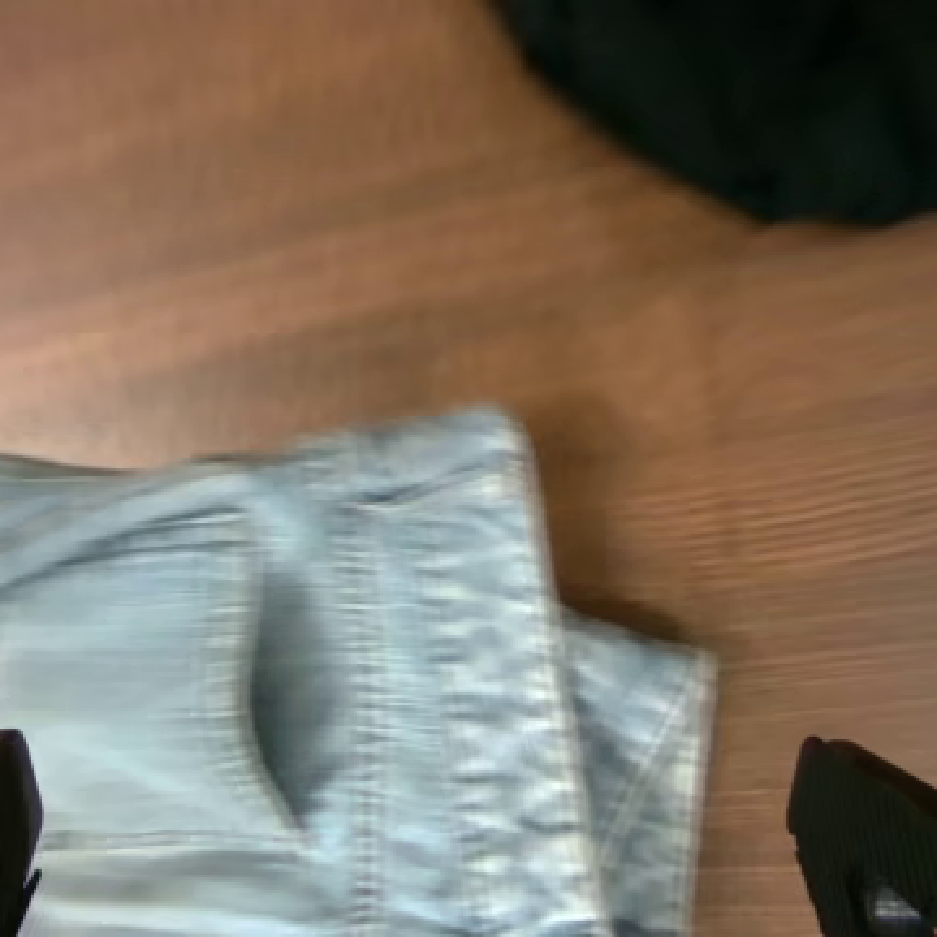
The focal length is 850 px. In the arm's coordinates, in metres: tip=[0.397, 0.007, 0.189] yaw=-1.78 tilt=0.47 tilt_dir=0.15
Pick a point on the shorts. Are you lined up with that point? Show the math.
Shorts: pixel (386, 680)
Spot straight below the gripper: (528, 584)
Offset right in the image ≈ -0.044 m
Offset up in the image ≈ -0.032 m
Image right, in the arm's axes = (cos(yaw), sin(yaw)) = (cos(-1.78), sin(-1.78)) = (-0.208, -0.978)
Image up, in the arm's axes = (-sin(yaw), cos(yaw)) = (0.978, -0.208)
Move = offset right * image right + offset up * image up = -0.044 * (-0.208, -0.978) + (-0.032) * (0.978, -0.208) = (-0.022, 0.050) m
New position = tip + move = (0.397, 0.007) + (-0.022, 0.050) = (0.375, 0.057) m
Length of the move = sqrt((-0.022)^2 + 0.050^2) = 0.055 m
Lined up (within 0.02 m)? 0.055 >= 0.02, so no
